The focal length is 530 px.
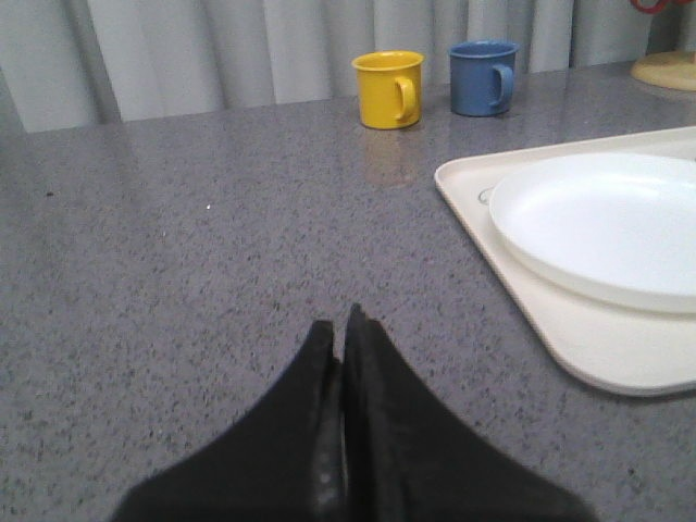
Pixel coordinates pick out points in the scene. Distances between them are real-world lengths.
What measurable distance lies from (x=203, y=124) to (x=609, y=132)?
45.5 centimetres

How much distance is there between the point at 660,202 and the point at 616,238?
66mm

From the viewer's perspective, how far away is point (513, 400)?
0.816ft

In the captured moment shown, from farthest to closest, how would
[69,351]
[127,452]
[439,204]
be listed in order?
[439,204] → [69,351] → [127,452]

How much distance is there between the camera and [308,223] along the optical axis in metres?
0.414

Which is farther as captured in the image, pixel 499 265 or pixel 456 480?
pixel 499 265

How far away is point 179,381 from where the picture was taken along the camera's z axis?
0.278m

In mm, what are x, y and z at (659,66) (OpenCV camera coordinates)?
(388, -212, 672)

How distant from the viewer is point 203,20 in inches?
25.89

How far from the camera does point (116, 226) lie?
43.7 cm

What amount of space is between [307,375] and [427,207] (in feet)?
1.116

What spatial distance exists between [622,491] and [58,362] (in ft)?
0.931

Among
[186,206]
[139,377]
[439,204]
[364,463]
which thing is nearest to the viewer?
[364,463]

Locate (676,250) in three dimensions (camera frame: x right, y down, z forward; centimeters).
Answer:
(20.5, 0.9, 33.6)

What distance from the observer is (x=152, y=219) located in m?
0.444

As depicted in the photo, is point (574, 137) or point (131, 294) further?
point (574, 137)

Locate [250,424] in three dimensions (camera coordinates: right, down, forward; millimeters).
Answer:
(-14, 27, 76)

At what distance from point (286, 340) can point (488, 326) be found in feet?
0.368

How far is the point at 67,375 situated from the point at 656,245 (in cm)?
35.9

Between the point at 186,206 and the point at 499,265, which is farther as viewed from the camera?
the point at 186,206

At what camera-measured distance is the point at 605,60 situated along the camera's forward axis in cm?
74.4

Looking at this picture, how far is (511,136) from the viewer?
0.540m

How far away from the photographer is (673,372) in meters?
0.255
